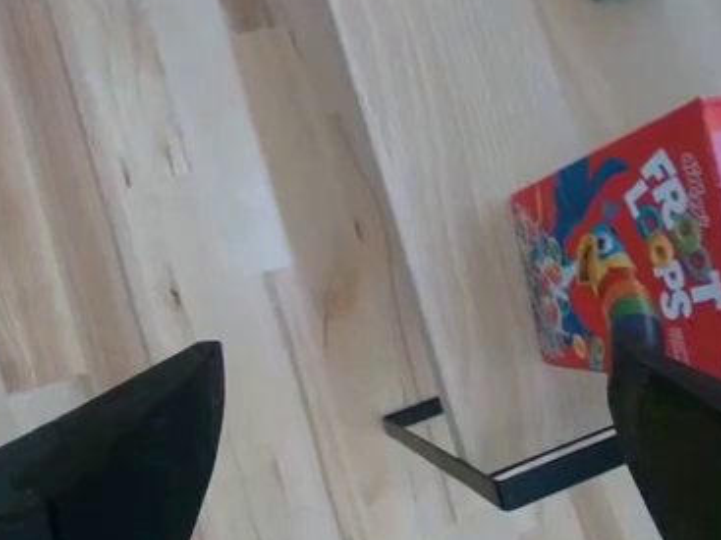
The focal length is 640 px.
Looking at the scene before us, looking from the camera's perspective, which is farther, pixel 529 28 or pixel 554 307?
pixel 529 28

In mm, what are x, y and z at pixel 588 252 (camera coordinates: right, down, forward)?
(77, -6, 214)

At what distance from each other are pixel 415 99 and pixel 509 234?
68mm

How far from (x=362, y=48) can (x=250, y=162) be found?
154 mm

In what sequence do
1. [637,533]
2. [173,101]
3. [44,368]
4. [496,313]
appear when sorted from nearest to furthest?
1. [496,313]
2. [44,368]
3. [173,101]
4. [637,533]

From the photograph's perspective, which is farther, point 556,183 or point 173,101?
point 173,101

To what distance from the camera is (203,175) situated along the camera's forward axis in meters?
0.388

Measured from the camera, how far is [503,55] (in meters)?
0.272

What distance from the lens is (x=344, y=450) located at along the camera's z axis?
390 millimetres

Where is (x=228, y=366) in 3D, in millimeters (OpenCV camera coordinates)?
(-79, 58, 381)

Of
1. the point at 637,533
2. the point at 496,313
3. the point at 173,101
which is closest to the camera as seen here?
the point at 496,313

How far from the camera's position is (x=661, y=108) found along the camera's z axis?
0.285 metres

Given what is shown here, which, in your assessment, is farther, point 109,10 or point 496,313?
point 109,10

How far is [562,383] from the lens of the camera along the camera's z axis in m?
0.262

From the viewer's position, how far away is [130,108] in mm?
382

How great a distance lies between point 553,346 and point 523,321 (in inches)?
0.66

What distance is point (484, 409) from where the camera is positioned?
25.4 centimetres

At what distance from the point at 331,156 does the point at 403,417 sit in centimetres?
17.1

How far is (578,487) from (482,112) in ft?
0.907

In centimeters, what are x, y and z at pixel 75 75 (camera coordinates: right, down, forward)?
(-17.1, -11.7, 37.7)

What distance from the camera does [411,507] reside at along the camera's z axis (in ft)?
1.297

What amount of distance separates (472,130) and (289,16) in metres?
0.200

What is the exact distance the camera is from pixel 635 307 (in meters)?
0.192
